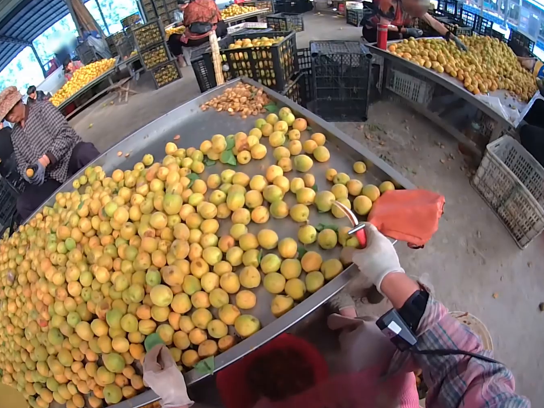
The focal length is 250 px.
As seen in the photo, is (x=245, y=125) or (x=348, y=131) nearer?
(x=245, y=125)

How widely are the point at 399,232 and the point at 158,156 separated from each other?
3.247 ft

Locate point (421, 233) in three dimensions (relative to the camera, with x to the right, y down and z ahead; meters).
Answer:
(0.325, 0.062, 0.470)

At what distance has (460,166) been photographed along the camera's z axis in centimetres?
115.8

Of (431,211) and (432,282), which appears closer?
(431,211)

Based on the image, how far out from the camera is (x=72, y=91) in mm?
2269

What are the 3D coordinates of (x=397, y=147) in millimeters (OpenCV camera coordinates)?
(735, -338, 1313)

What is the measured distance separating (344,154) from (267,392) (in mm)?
794

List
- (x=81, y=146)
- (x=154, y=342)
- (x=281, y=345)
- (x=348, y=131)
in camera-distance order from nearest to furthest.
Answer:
1. (x=154, y=342)
2. (x=281, y=345)
3. (x=81, y=146)
4. (x=348, y=131)

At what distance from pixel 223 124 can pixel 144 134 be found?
1.316ft

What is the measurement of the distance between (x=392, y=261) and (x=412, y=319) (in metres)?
0.106

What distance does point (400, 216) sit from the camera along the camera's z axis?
49.8 cm

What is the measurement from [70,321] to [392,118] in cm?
191.4

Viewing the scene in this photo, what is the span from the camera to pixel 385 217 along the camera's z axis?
522 mm

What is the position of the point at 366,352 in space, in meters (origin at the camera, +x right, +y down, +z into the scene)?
(0.171, 0.269, 0.371)

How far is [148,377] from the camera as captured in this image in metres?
0.335

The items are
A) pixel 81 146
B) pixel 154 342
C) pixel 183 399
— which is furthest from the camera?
pixel 81 146

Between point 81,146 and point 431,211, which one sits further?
point 81,146

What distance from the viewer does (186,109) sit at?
1082 mm

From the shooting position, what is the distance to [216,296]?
505mm

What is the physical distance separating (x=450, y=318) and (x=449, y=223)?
88.6 centimetres

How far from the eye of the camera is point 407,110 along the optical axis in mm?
1486

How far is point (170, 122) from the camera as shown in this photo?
1.057 metres
